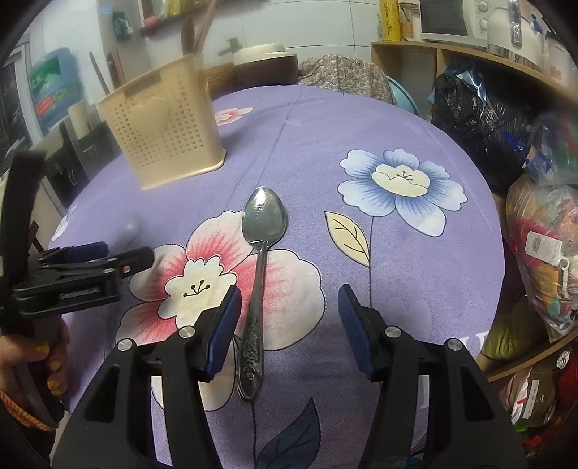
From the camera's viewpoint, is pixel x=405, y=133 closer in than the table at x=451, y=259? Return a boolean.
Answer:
false
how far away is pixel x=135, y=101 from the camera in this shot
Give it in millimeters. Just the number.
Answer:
180
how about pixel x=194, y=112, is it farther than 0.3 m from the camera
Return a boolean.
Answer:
false
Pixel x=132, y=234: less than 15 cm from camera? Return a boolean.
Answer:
false
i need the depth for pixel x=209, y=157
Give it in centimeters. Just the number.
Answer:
26.2
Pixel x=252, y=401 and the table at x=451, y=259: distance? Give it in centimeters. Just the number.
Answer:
16.6
